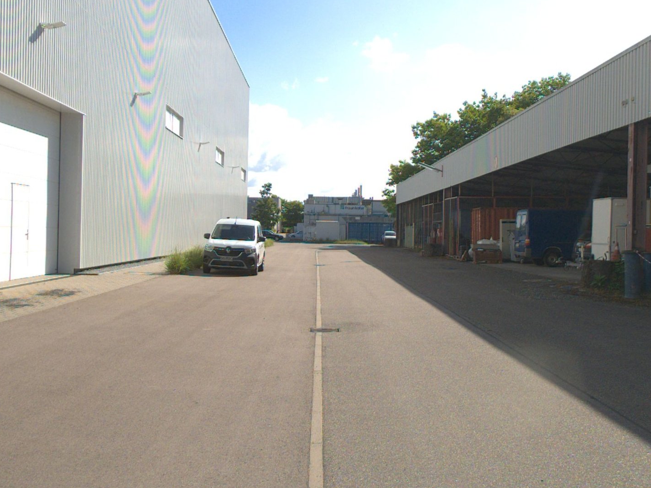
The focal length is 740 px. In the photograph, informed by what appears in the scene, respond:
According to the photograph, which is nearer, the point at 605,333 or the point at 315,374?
the point at 315,374

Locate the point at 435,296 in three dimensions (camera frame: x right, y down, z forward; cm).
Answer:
(259, 117, 1730)

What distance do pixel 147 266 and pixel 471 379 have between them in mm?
20666

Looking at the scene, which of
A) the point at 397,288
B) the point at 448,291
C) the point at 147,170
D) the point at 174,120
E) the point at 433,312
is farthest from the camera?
the point at 174,120

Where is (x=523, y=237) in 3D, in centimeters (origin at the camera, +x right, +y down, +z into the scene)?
(829, -25, 3087)

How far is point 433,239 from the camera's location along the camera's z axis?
5102cm

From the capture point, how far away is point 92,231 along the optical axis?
22.2 meters

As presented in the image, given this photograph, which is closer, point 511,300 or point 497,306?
point 497,306

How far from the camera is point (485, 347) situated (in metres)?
9.73

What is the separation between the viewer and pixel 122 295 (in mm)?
16024

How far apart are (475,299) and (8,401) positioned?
38.2 ft

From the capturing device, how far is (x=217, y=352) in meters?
9.41

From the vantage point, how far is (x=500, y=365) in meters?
8.42

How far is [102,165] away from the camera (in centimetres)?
2306

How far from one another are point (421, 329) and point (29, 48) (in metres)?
11.4

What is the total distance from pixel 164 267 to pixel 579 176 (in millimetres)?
28955

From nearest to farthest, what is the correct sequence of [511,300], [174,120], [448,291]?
[511,300], [448,291], [174,120]

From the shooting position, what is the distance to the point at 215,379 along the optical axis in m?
7.66

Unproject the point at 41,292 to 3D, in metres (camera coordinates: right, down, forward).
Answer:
(-6.08, 0.98, 15.83)

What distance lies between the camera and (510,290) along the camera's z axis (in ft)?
61.1

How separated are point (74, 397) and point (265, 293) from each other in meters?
11.6

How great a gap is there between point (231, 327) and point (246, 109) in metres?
58.1
